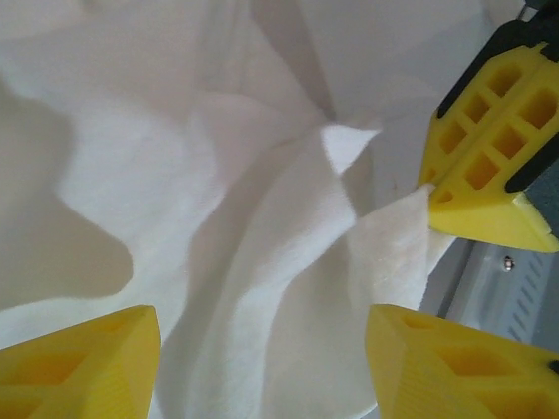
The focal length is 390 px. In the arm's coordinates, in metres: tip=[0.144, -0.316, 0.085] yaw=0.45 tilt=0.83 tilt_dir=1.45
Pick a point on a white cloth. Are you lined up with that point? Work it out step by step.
White cloth: at (138, 155)
Going straight down, the gripper lands at: (171, 304)
Error right in the image ≈ -0.017 m
Error up in the image ≈ 0.057 m
Image right, in the arm's axes = (cos(yaw), sin(yaw)) = (cos(0.45), sin(0.45)) = (0.900, 0.435)
Image up, in the arm's axes = (-sin(yaw), cos(yaw)) = (-0.435, 0.900)
Move = error right × image right + error up × image up = -0.017 × (0.900, 0.435) + 0.057 × (-0.435, 0.900) = (-0.040, 0.044) m
New position = tip + move = (0.144, -0.316) + (-0.040, 0.044) = (0.104, -0.272) m
Length of the move = √((-0.040)² + 0.044²) = 0.059 m
Lined up (within 0.02 m)? 0.059 ≥ 0.02, so no
